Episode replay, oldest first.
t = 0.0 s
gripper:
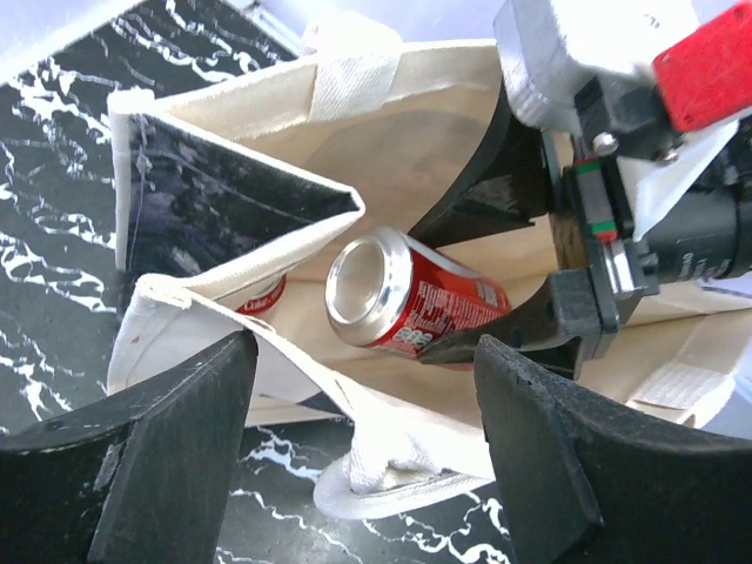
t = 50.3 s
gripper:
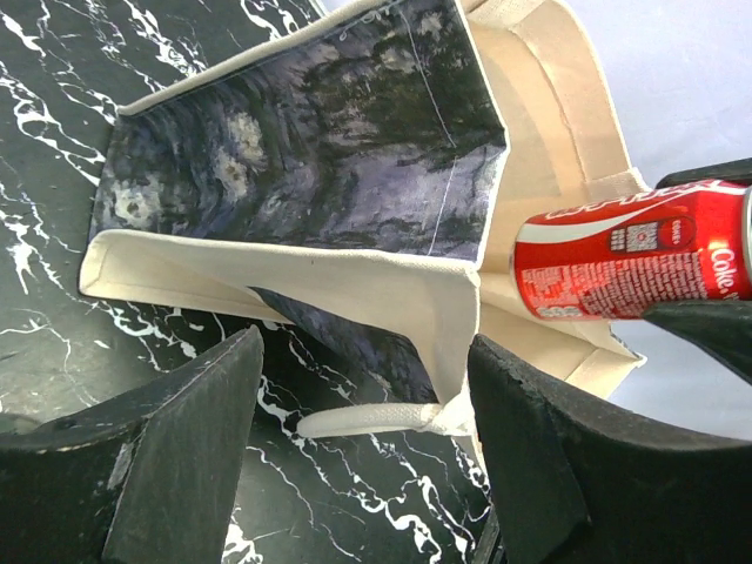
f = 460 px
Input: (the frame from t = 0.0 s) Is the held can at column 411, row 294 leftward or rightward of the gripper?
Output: Right.
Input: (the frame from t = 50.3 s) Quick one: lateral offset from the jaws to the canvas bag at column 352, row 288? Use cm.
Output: 0.6 centimeters left.
